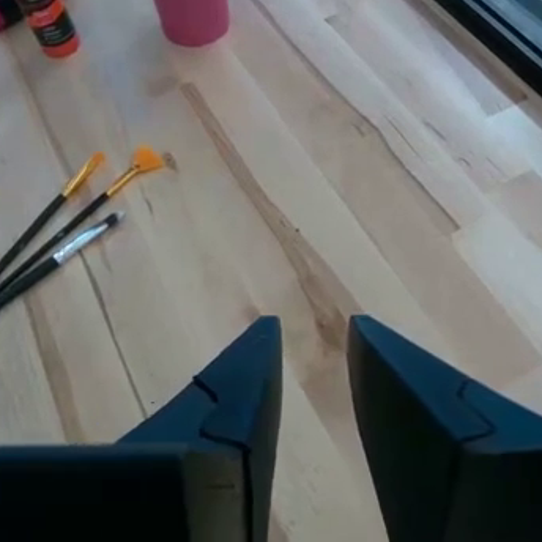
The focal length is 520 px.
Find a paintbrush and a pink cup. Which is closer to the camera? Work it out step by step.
Paintbrush: at (24, 282), depth ≈ 33.3 cm
Pink cup: at (196, 7), depth ≈ 41.0 cm
Depths: 33.3 < 41.0
Closer: paintbrush
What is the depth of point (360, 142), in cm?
38.0
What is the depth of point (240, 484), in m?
0.053
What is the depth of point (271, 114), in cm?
39.8
